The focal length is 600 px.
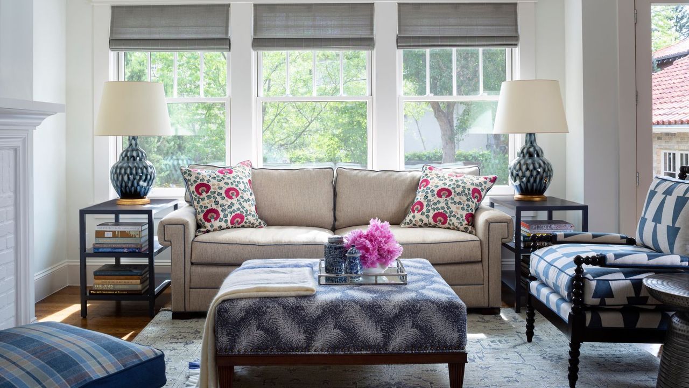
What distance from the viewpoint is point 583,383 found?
2.77 metres

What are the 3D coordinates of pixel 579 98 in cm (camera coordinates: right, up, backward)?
(181, 73, -461)

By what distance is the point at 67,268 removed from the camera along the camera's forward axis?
4785 millimetres

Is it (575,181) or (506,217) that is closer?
(506,217)

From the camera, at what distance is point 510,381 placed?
2803 millimetres

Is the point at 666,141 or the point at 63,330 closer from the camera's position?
the point at 63,330

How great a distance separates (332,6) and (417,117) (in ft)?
3.66

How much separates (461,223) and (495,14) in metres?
1.85

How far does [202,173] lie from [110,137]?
122cm

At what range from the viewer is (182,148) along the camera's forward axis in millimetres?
4910

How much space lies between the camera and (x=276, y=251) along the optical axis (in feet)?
12.4

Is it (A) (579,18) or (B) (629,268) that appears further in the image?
(A) (579,18)

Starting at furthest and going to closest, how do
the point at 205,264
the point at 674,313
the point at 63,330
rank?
the point at 205,264, the point at 674,313, the point at 63,330

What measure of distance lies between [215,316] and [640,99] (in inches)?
143

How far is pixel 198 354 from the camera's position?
317cm

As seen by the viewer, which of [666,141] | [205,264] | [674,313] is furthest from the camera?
[666,141]

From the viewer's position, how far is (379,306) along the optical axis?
256 cm

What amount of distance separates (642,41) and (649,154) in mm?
859

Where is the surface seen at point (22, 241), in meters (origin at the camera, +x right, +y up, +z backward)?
(-1.54, -0.23, -2.88)

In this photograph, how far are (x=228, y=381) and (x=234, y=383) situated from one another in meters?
0.26

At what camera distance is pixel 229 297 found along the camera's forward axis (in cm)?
257

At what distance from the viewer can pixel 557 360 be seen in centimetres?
308

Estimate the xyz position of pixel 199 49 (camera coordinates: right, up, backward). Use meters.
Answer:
(-1.15, 1.15, -4.77)
